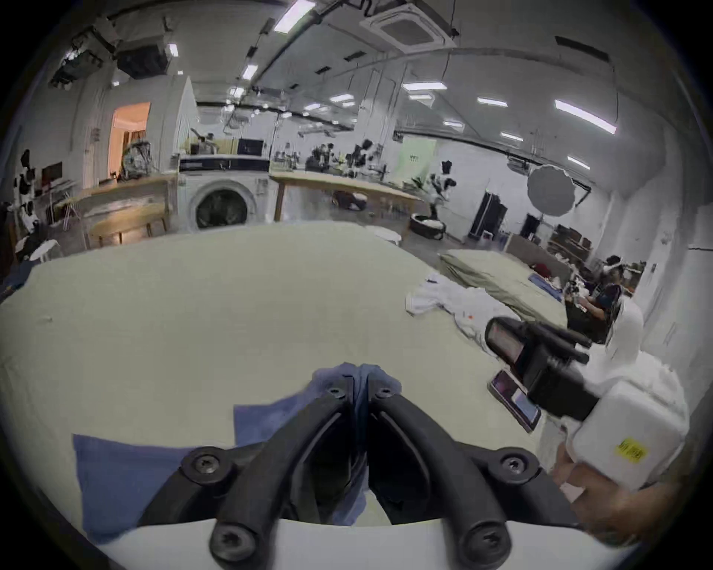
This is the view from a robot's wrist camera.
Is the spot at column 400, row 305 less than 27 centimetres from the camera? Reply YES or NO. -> NO
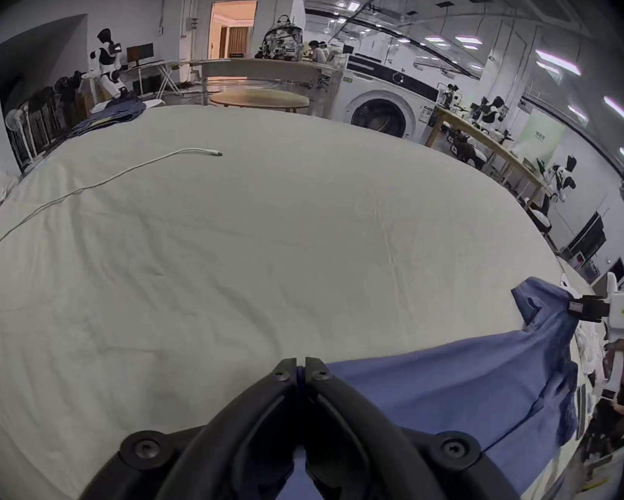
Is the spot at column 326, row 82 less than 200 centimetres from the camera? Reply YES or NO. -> YES
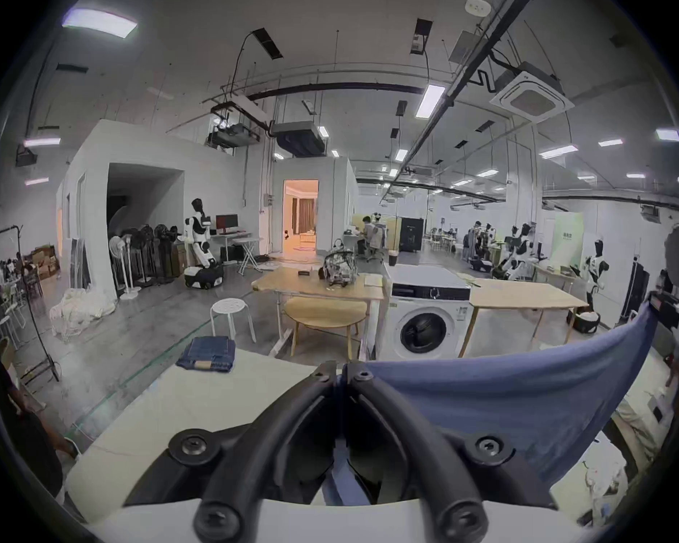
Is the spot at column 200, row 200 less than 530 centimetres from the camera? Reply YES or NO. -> YES
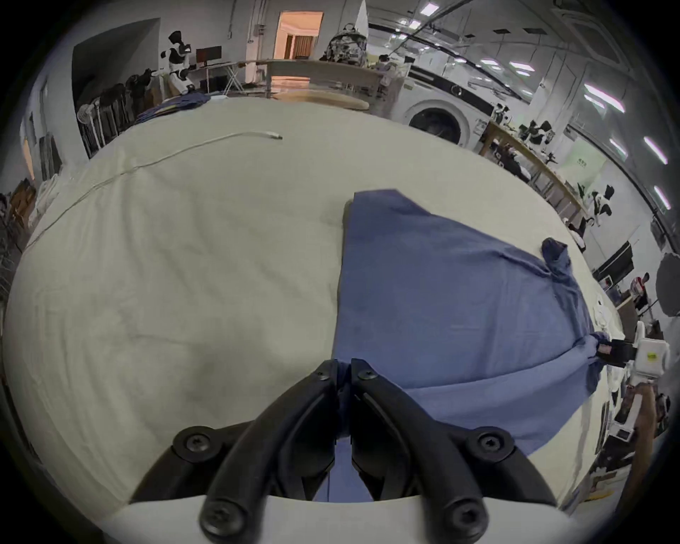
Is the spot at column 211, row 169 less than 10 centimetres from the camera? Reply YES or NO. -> NO
